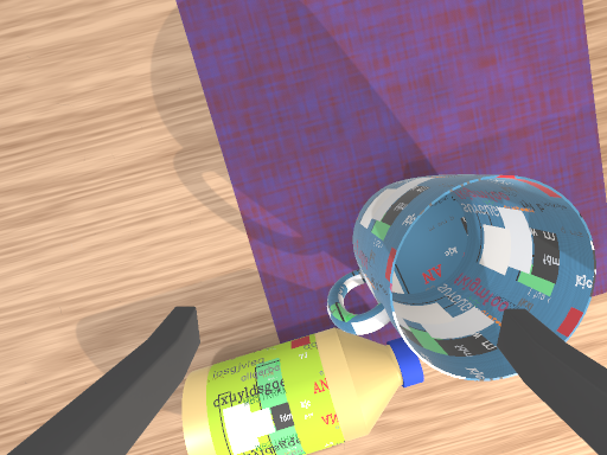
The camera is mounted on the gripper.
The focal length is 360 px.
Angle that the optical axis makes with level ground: 80 deg
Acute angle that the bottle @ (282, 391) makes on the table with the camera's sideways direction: 16 deg
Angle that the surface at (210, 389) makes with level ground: 64 deg
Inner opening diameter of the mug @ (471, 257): 9.2 cm
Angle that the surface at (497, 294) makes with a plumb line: 2 deg
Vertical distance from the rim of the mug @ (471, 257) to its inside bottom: 10.2 cm
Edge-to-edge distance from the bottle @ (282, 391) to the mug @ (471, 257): 1.6 cm
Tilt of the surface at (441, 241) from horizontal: 0 deg
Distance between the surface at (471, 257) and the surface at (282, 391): 15.7 cm
